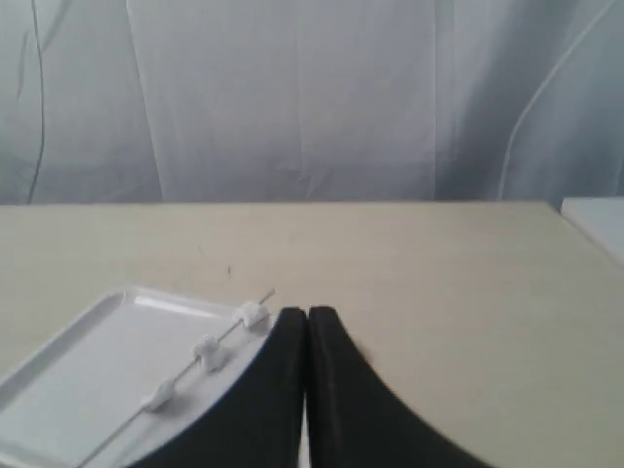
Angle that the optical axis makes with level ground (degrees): 28
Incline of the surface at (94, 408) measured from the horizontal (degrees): 1
